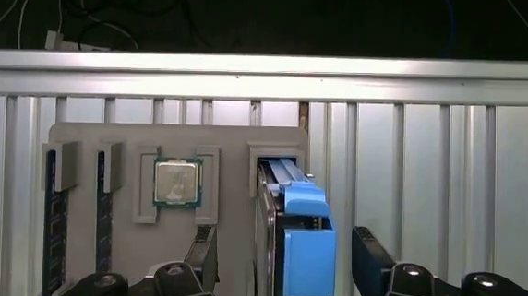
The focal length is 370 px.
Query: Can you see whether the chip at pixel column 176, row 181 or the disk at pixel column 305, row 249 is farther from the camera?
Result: chip
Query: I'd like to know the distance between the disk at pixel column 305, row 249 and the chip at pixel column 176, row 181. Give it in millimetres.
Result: 159
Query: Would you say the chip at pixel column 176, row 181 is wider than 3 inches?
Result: nope
